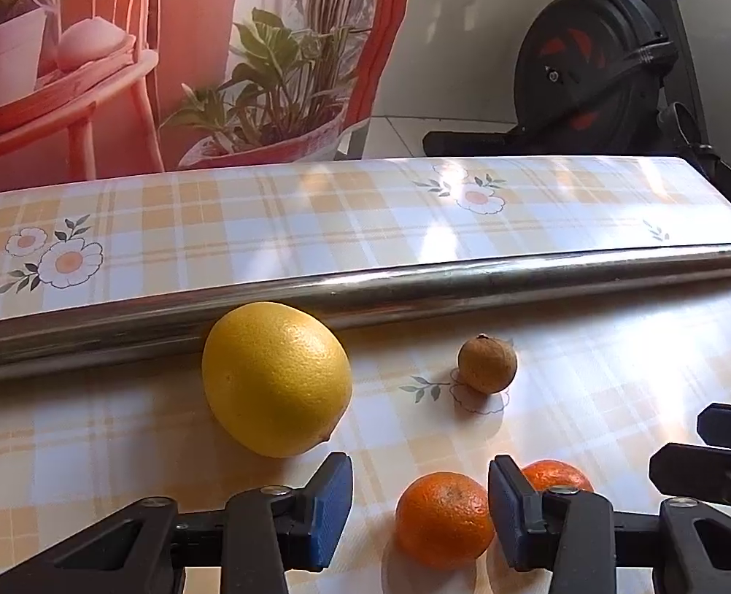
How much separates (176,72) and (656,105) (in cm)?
90.8

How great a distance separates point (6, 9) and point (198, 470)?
45.0cm

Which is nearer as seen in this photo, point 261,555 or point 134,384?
point 261,555

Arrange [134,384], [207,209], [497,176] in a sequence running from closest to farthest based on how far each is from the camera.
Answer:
[134,384] < [207,209] < [497,176]

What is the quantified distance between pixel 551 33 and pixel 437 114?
0.413 m

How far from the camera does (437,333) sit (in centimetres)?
27.9

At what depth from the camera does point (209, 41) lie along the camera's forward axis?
0.615 m

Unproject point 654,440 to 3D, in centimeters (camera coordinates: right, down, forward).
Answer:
(15.2, 7.4, 25.2)

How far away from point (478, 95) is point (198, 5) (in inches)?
42.07

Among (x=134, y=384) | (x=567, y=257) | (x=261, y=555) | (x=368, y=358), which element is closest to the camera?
(x=261, y=555)

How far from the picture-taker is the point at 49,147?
492 mm

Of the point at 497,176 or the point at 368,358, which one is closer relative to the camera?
the point at 368,358

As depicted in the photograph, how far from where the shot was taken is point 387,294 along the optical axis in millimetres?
258

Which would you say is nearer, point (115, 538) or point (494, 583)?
point (115, 538)

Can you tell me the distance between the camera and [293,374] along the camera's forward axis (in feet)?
0.618

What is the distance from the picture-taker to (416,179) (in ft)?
1.262

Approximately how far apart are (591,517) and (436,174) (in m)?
0.337

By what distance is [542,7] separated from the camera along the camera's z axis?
4.269 feet

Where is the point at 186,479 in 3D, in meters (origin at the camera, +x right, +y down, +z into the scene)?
(-0.073, 0.071, 0.202)

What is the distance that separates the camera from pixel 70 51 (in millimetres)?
453

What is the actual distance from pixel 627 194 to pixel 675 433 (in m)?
0.251

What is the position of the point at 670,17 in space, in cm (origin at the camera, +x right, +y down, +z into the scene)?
(59.3, -58.2, 87.1)

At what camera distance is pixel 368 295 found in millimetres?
255
